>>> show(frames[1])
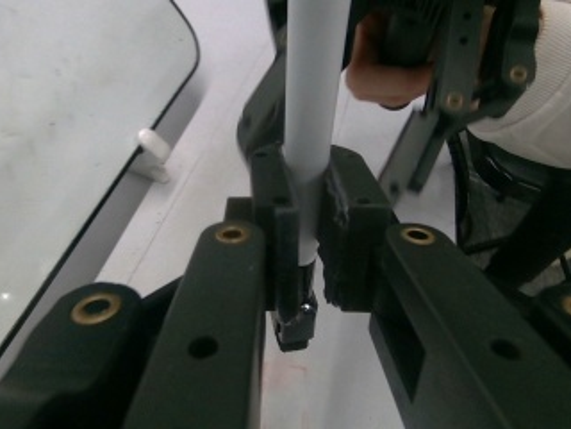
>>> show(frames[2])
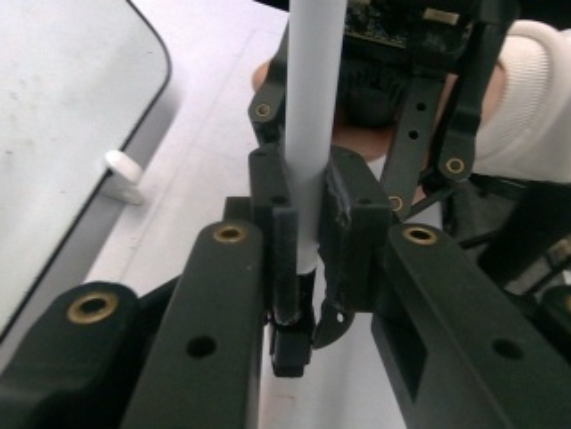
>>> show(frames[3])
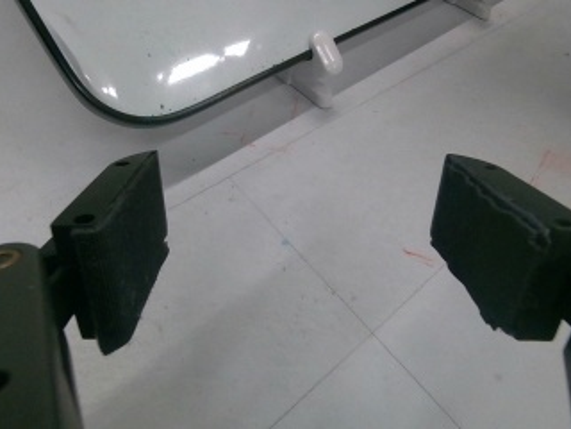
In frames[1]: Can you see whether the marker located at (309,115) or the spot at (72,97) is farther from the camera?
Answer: The spot at (72,97)
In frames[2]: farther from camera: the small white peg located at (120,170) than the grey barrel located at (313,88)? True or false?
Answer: True
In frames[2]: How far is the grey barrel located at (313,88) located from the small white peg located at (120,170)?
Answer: 16.1 cm
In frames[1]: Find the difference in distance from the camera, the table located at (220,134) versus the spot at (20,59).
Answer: 11.6 cm
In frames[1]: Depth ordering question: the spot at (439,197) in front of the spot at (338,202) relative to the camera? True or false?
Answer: False
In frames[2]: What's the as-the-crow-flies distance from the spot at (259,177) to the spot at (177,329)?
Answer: 4.9 cm
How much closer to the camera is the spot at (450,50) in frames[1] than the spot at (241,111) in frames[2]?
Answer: 18.1 cm
